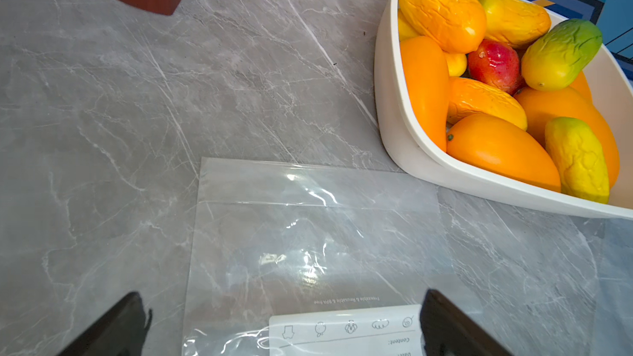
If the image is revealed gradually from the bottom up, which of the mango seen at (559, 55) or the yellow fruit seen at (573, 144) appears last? the mango
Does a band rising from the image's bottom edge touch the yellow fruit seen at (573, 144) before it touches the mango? yes
